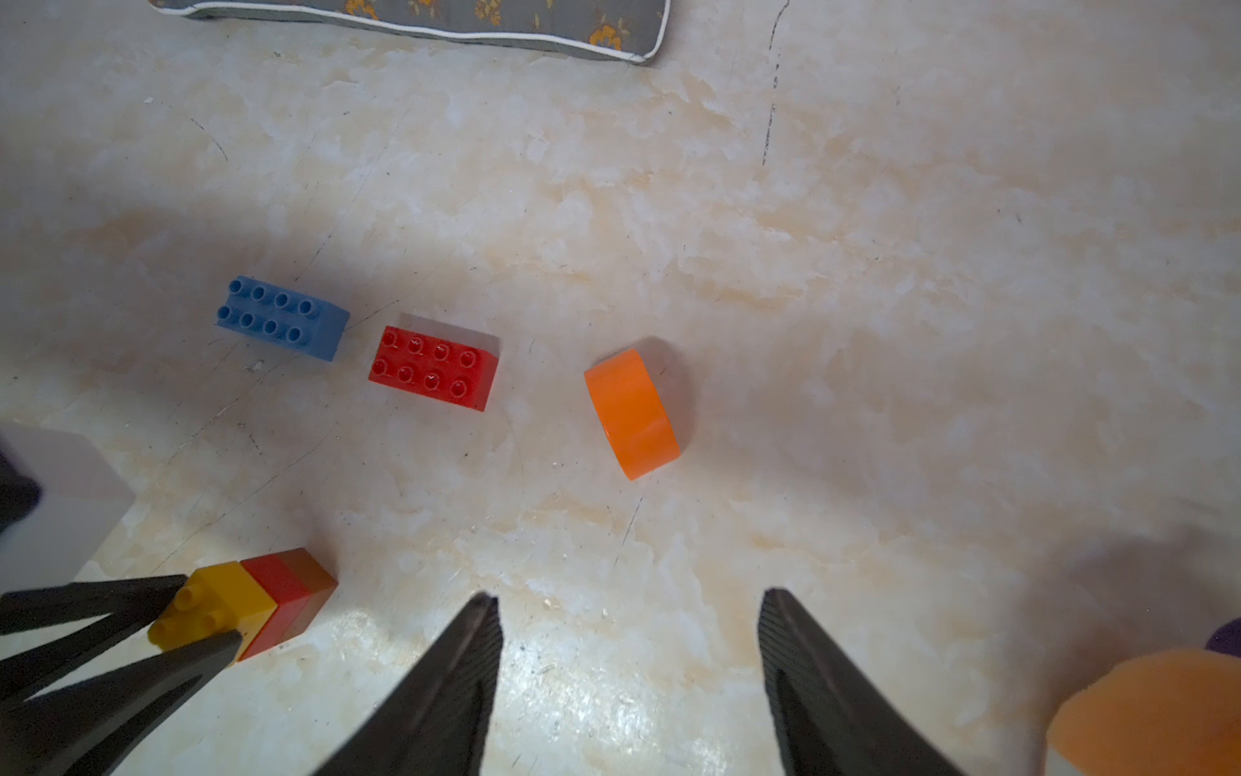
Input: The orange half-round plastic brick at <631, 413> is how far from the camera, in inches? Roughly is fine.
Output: 9 in
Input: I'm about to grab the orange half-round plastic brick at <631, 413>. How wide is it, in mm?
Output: 32 mm
